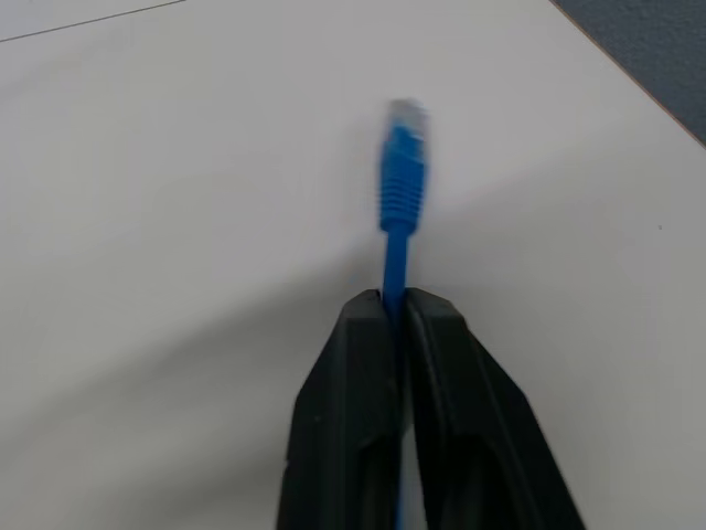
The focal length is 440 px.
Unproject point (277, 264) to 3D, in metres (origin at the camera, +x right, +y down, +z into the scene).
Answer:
(-0.018, 0.000, 0.112)

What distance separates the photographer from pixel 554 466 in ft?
0.20

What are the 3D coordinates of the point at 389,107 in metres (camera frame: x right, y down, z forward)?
(0.013, -0.046, 0.129)

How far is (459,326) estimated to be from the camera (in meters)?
0.07

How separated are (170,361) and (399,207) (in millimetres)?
63

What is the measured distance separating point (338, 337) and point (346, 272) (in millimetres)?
37

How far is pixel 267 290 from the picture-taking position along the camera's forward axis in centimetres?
10.9

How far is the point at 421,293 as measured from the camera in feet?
0.29

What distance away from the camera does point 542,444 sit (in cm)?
6.2

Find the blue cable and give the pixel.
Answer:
(395, 187)

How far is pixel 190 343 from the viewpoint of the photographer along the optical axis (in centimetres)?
10.2

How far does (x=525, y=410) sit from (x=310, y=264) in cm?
6.4

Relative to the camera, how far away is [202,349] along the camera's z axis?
0.331 feet

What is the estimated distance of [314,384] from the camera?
6.9 cm
